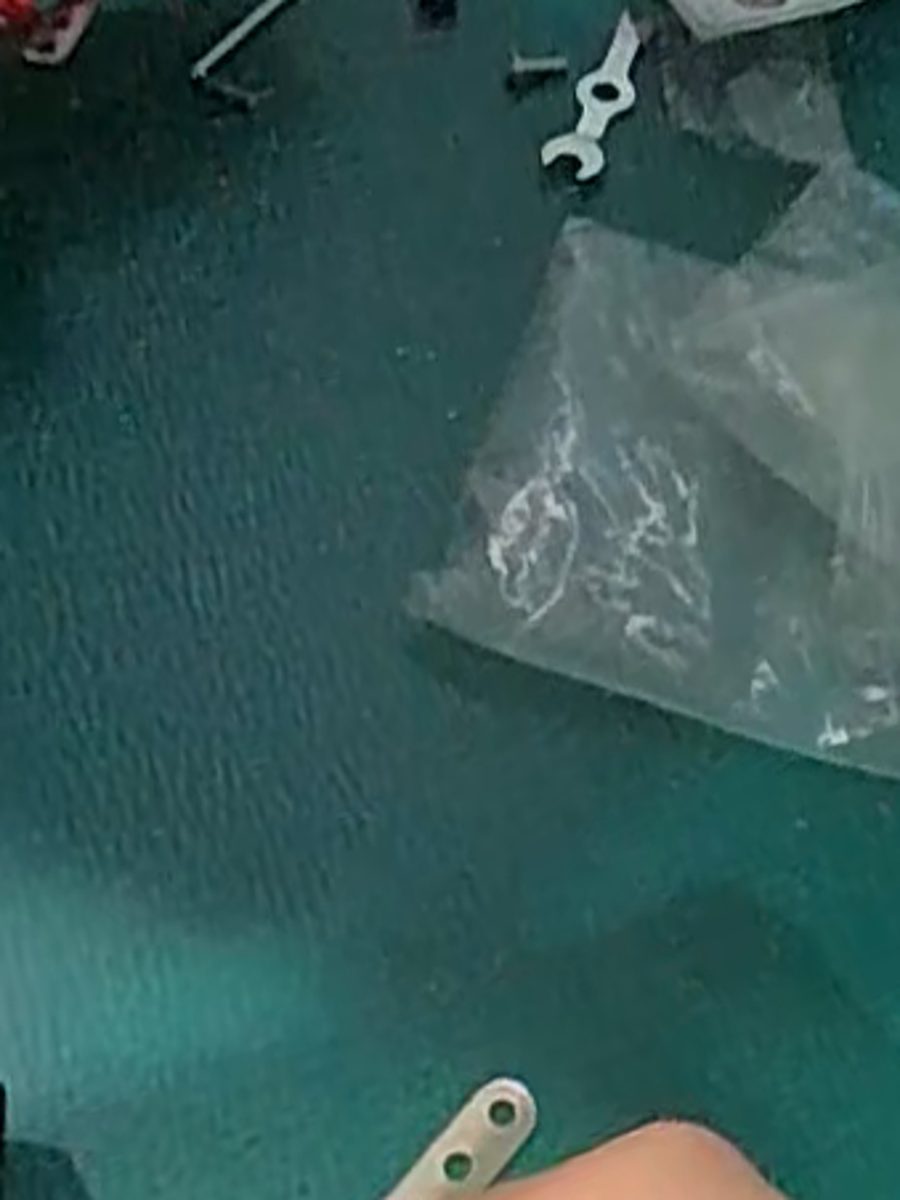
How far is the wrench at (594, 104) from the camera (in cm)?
38.5
